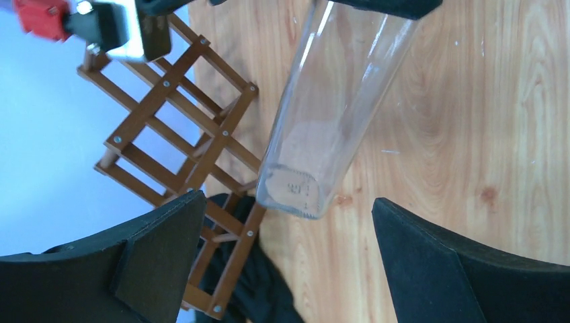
How far are the gripper fingertips from the black cloth at column 262, row 296?

approx. 40.3 cm

